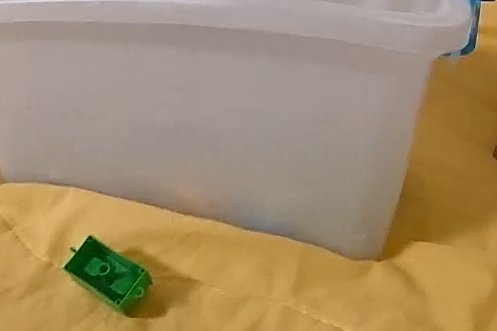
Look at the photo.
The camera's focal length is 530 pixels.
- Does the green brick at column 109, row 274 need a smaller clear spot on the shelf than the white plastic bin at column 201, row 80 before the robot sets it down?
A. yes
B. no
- A
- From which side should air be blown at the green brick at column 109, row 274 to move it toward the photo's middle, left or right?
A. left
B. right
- A
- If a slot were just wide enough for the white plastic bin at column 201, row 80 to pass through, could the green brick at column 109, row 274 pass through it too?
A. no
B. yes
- B
